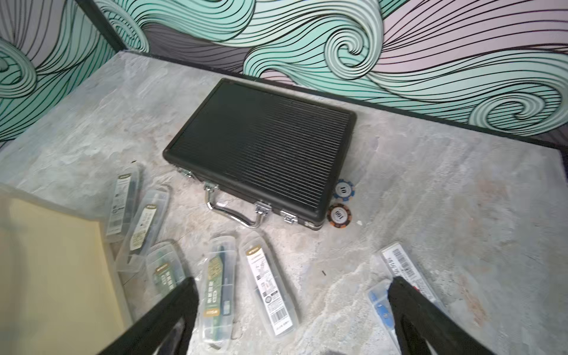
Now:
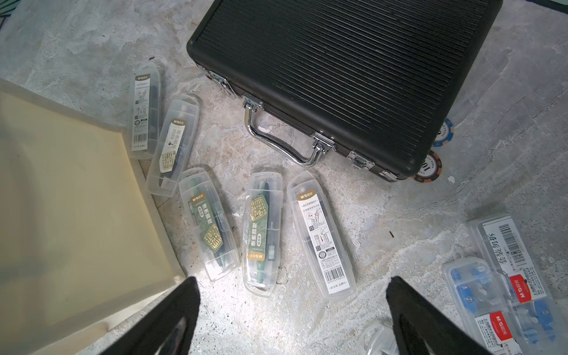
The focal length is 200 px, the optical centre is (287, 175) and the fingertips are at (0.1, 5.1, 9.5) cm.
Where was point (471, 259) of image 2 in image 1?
[383, 282]
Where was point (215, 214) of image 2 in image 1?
[177, 280]
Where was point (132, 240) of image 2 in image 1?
[94, 315]
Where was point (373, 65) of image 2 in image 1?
[288, 154]
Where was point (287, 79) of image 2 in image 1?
[233, 168]
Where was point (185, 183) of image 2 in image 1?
[151, 257]
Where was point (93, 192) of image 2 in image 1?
[66, 272]
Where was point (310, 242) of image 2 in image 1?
[258, 290]
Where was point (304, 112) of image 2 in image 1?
[247, 188]
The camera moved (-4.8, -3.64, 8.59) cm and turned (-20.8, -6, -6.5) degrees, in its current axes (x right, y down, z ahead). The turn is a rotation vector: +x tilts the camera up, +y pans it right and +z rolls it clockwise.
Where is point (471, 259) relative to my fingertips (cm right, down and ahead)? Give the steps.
Match in image 1: (383, 282)
Lens distortion: small
Corrected for the turn = (383, 282) rotated by (20.8, 6, 6.5) degrees = (388, 214)
Disparity in x = 388 - 471 = -83 px
Pixels from centre = 388 - 287 = 101 px
Depth = (focal length * move right - pixels from centre * move ahead) / disparity = (200 * (-4.8) - 101 * 8.59) / (-83) = (-960 - 867.59) / (-83) = -1827.59 / (-83) = 22.0 cm
Right of the camera: about 20.3 cm
Down from the camera: about 8.7 cm
Offset = (right, down, depth) - fingertips = (20.3, 8.7, 22.0) - (0.1, 5.1, 9.5) = (20.2, 3.6, 12.5) cm
Is that point where the fingertips would close? no
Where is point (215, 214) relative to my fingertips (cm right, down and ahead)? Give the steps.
Match in image 1: (177, 280)
Lens distortion: small, but non-square pixels can throw off triangulation
Depth by eye: about 26.2 cm
Right of the camera: about -9.5 cm
Down from the camera: about 4.8 cm
Offset = (right, down, depth) - fingertips = (-9.5, 4.8, 26.2) - (0.1, 5.1, 9.5) = (-9.6, -0.3, 16.7) cm
Is that point where the fingertips would close? no
